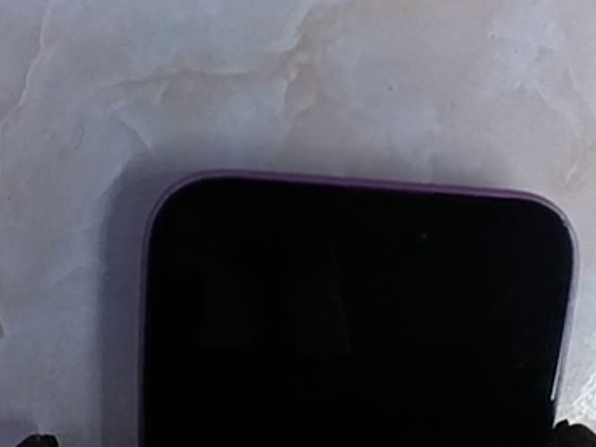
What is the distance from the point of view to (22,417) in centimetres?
9.9

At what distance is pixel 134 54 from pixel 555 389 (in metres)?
0.095

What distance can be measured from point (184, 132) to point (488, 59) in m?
0.055

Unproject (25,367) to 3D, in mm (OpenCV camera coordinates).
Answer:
(-50, 27, 99)

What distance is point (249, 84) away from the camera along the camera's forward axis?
97 millimetres

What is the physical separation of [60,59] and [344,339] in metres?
0.068

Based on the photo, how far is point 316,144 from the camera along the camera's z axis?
0.099 meters

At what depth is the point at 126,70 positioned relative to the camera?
96 millimetres

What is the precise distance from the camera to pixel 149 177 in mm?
98

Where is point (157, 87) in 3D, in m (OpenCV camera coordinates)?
(-0.024, -0.023, 0.097)

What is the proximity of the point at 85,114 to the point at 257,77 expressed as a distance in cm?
3.0

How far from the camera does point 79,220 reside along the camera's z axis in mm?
97

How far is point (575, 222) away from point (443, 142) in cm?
3.1

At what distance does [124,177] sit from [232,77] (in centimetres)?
2.5

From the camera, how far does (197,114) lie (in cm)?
9.7

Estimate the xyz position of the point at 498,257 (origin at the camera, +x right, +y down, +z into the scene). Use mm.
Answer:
(32, 6, 92)

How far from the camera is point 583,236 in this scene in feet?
0.339

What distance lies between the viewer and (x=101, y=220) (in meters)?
0.098
